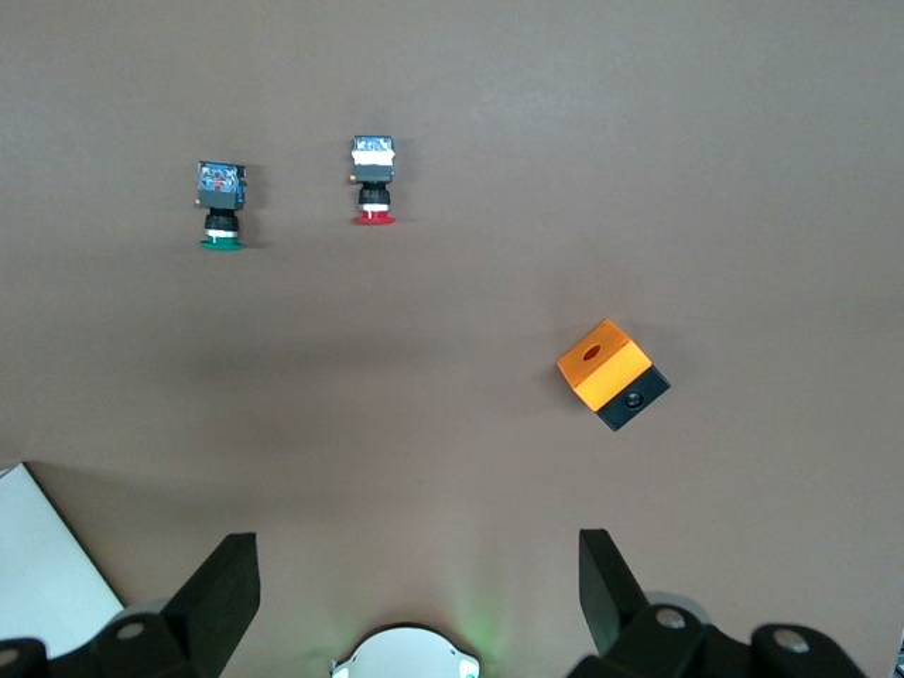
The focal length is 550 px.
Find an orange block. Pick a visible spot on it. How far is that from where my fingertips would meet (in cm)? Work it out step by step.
Where the fingertips would meet: pixel (419, 540), depth: about 16.4 cm
Orange block: pixel (603, 360), depth: about 51.9 cm
Ahead = object depth - fingertip depth = 51.9 - 16.4 = 35.5 cm
Right of the fingertips: about 15.2 cm
Down from the fingertips: about -4.1 cm
Total distance = sqrt(ahead^2 + right^2 + down^2) = sqrt(35.5^2 + 15.2^2 + (-4.1)^2) = 38.8 cm
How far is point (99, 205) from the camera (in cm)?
51.4
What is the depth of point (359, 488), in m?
0.625
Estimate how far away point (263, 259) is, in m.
0.539
